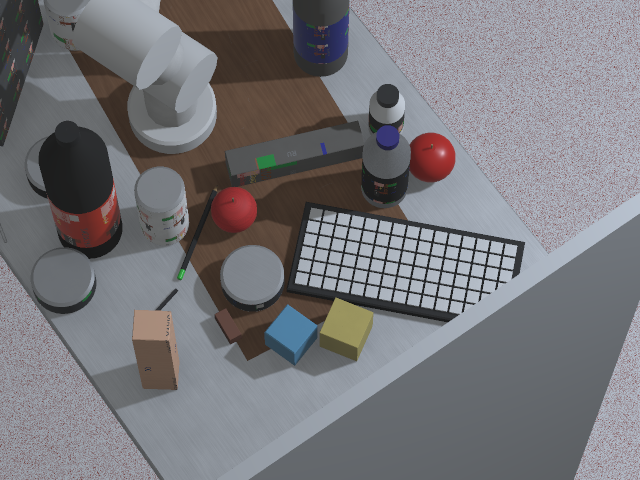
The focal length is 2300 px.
**Verify: width of the can at (x=252, y=278) > 0.19 m? (yes/no)**
no

